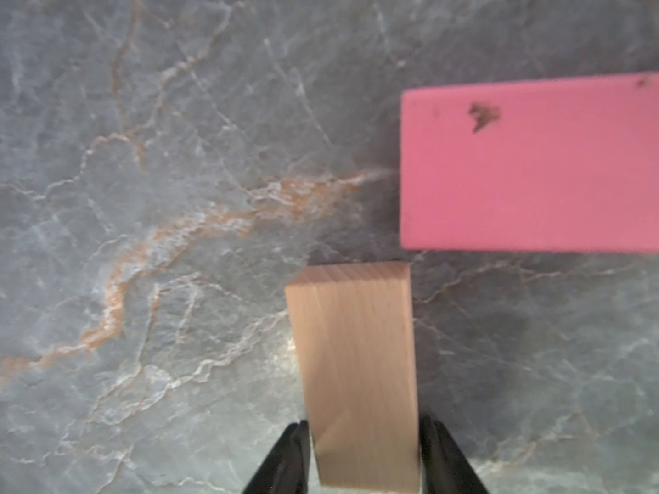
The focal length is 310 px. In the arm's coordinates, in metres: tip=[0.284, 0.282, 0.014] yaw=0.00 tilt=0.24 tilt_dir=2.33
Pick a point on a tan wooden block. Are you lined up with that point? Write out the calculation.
Tan wooden block: pixel (355, 439)
Going straight down, the gripper lands at: (362, 445)
Gap right in the image ≈ 0.000 m
Gap up in the image ≈ 0.011 m
Image right, in the arm's axes = (cos(yaw), sin(yaw)) = (cos(0.00), sin(0.00)) = (1.000, 0.000)
Image up, in the arm's axes = (-sin(yaw), cos(yaw)) = (0.000, 1.000)
Move = gap right * image right + gap up * image up = 0.000 * (1.000, 0.000) + 0.011 * (0.000, 1.000) = (0.000, 0.011) m
Goal = tip + move = (0.284, 0.282) + (0.000, 0.011) = (0.284, 0.293) m
Length of the move = sqrt(0.000^2 + 0.011^2) = 0.011 m
Lined up (within 0.02 m)? 0.011 < 0.02, so yes
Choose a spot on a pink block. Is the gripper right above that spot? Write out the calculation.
Pink block: pixel (624, 161)
Going straight down, the gripper lands at: (362, 445)
Gap right in the image ≈ 0.048 m
Gap up in the image ≈ 0.077 m
Image right, in the arm's axes = (cos(yaw), sin(yaw)) = (cos(0.00), sin(0.00)) = (1.000, 0.000)
Image up, in the arm's axes = (-sin(yaw), cos(yaw)) = (0.000, 1.000)
Move = gap right * image right + gap up * image up = 0.048 * (1.000, 0.000) + 0.077 * (0.000, 1.000) = (0.048, 0.077) m
Goal = tip + move = (0.284, 0.282) + (0.048, 0.077) = (0.332, 0.359) m
Length of the move = sqrt(0.048^2 + 0.077^2) = 0.091 m
Lined up (within 0.02 m)? 0.091 >= 0.02, so no
